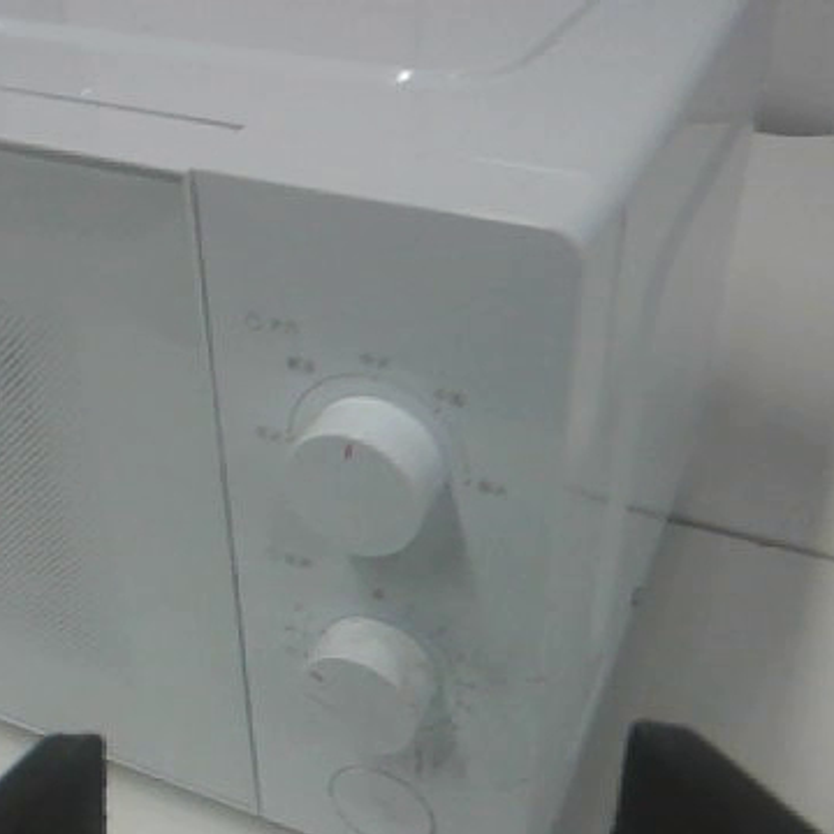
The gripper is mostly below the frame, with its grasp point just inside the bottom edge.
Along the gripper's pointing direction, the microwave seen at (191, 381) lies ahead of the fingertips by 0.188 m.
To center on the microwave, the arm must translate left.
